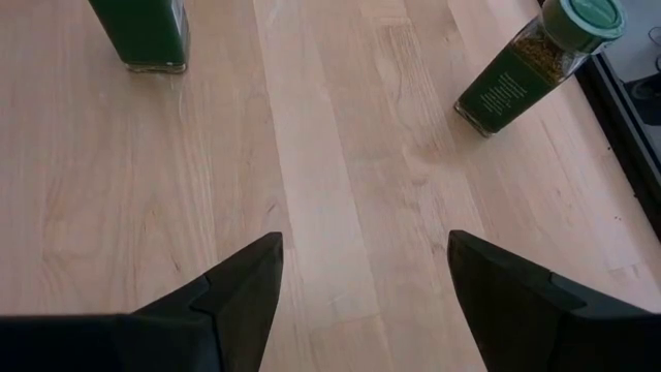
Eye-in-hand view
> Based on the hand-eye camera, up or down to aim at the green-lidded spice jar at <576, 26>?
up
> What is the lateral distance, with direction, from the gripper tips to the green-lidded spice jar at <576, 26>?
4.8 inches to the right
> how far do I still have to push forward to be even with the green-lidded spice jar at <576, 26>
~4.1 inches
